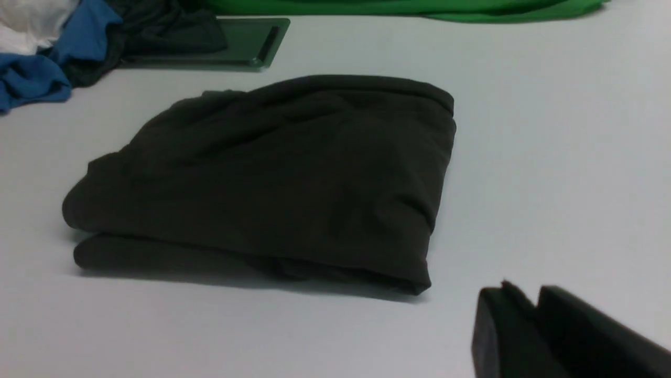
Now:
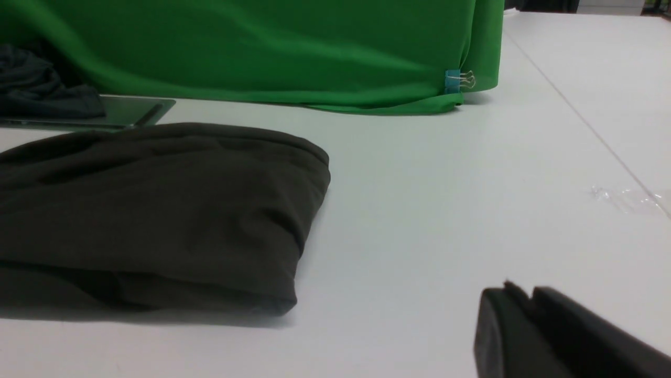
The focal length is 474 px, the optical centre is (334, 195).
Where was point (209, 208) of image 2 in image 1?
[347, 190]
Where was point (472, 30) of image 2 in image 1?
out of view
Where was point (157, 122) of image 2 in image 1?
[277, 53]
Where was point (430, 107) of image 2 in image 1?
[570, 11]
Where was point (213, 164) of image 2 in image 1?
[344, 133]
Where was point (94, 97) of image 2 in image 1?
[214, 25]
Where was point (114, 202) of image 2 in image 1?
[264, 184]
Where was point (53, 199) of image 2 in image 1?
[213, 180]
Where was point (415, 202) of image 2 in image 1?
[545, 155]
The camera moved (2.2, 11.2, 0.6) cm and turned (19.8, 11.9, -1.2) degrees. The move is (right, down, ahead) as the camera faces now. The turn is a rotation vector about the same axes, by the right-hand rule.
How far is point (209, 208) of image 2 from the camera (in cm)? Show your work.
Match in image 1: (347, 190)
Lens distortion: small
Corrected for the turn = (347, 190) rotated by (-19.8, -11.9, 1.2) degrees = (243, 361)
Parallax in y = 361 - 208 = 153 px
Pixels from centre = 361 - 195 = 166 px
Depth = (focal length * move down - pixels from centre * move ahead) / parallax = (474 * 11.2 - 166 * 0.6) / 153 = (5308.8 - 99.6) / 153 = 5209.2 / 153 = 34.0 cm
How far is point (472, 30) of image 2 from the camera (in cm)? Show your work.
Match in image 1: out of view, so can't triangulate
Estimated depth ~ 64.3 cm
